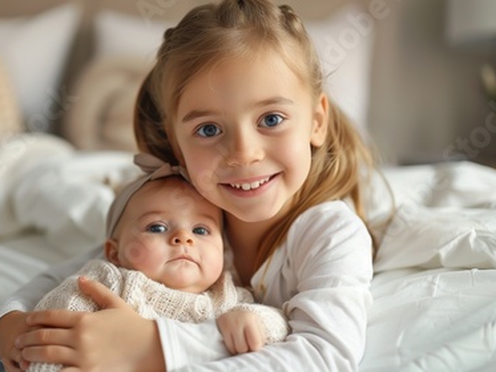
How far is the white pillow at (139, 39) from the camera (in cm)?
247.1
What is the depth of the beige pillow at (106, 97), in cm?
226.2
